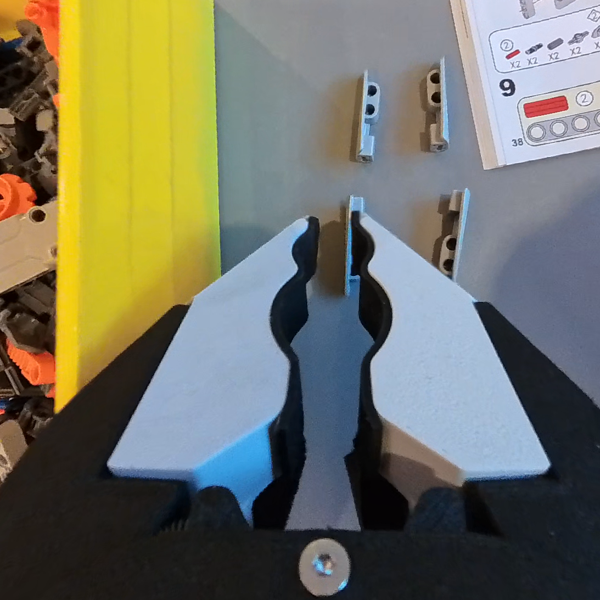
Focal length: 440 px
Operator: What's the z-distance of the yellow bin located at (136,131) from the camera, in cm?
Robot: 11.9 cm.
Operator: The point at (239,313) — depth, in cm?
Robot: 9.5 cm.
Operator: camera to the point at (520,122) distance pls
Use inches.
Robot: 6.3 in.
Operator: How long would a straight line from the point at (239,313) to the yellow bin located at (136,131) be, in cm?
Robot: 6.2 cm.
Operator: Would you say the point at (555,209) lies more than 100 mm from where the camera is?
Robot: Yep.
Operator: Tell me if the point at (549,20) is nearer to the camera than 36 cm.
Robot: Yep.
